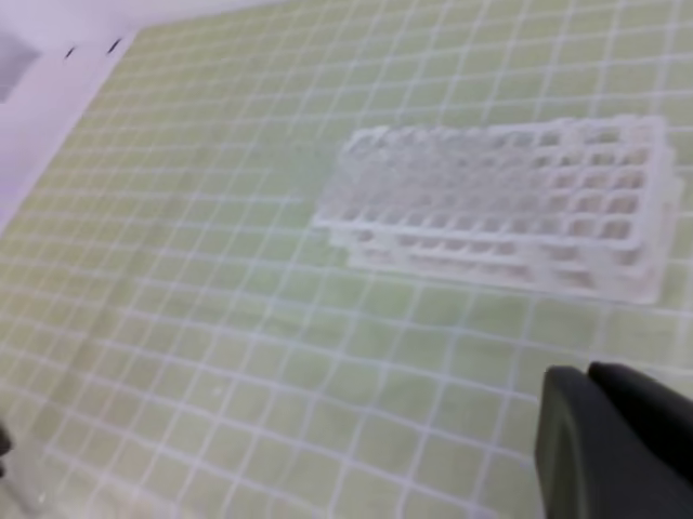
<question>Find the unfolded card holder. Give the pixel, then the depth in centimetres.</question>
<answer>No unfolded card holder visible.</answer>
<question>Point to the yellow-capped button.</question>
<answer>Not visible.</answer>
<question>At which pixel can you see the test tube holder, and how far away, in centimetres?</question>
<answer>x=509, y=205, 44.4 centimetres</answer>
